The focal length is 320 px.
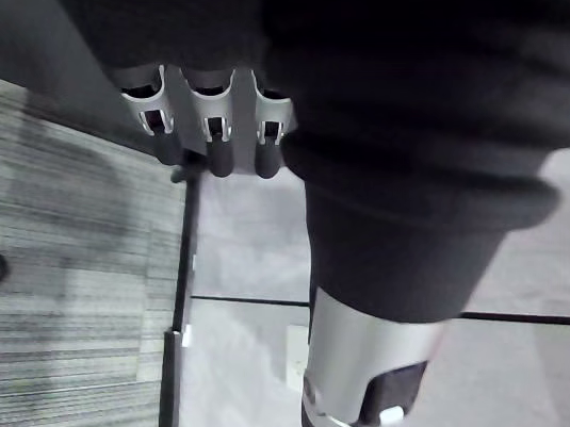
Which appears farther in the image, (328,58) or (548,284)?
(548,284)

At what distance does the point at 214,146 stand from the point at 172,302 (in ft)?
2.077

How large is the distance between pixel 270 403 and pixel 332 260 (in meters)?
0.522

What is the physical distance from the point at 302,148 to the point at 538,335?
32.3 cm

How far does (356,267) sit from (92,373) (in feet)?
2.313

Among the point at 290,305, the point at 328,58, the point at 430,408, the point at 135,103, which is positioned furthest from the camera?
the point at 290,305

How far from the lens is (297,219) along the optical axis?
50.9 centimetres

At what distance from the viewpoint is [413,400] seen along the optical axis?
0.074 metres

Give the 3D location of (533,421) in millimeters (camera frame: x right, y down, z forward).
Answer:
(208, 174, 267)

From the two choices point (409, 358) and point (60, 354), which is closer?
point (409, 358)

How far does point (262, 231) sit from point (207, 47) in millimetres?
508

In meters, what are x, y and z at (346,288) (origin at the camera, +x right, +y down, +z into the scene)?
(0.012, 0.015, 0.065)

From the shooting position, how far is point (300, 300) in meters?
0.482

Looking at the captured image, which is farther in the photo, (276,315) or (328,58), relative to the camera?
(276,315)

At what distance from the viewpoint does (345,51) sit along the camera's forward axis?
4.9 cm

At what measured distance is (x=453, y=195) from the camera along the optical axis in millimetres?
48

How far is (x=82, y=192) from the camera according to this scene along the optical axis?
0.608 metres

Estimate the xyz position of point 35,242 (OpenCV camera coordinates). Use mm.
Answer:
(-431, 50, 548)

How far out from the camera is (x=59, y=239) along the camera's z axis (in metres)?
0.573

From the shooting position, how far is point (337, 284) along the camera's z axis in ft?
0.219

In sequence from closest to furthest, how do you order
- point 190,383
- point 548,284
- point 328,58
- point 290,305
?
point 328,58 → point 548,284 → point 290,305 → point 190,383

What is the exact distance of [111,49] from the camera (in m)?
0.078

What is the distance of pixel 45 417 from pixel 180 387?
24.6 centimetres
